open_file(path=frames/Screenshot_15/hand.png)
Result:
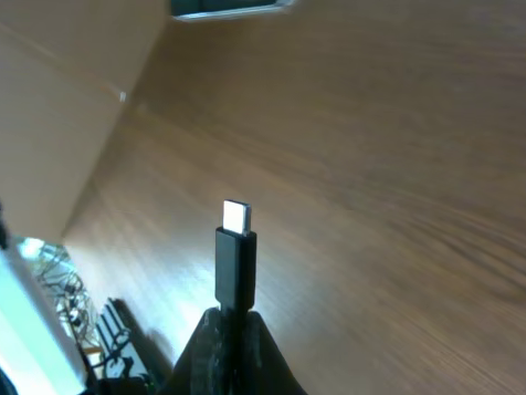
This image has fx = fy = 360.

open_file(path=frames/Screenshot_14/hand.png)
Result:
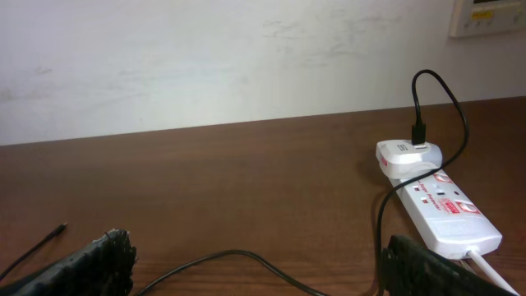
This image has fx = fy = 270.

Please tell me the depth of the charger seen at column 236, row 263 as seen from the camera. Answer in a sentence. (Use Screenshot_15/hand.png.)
It's roughly 8.6 centimeters from the lens.

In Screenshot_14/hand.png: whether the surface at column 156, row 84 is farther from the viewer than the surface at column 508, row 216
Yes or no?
yes

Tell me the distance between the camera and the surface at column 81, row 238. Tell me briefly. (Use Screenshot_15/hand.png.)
About 79.1 centimeters from the camera.

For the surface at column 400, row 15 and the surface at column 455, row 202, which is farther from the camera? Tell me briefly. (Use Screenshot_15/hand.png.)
Probably the surface at column 400, row 15.

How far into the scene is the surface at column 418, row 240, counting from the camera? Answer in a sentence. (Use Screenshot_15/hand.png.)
I'd estimate 33.5 centimeters.

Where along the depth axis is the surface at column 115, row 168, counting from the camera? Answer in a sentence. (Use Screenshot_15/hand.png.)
The depth is 78.4 centimeters.

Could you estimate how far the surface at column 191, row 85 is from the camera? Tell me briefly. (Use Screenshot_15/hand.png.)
About 67.7 centimeters from the camera.

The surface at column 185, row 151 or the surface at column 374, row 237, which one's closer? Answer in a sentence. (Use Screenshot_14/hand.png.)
Pretty sure it's the surface at column 374, row 237.

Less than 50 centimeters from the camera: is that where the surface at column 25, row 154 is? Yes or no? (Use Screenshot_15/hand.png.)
no

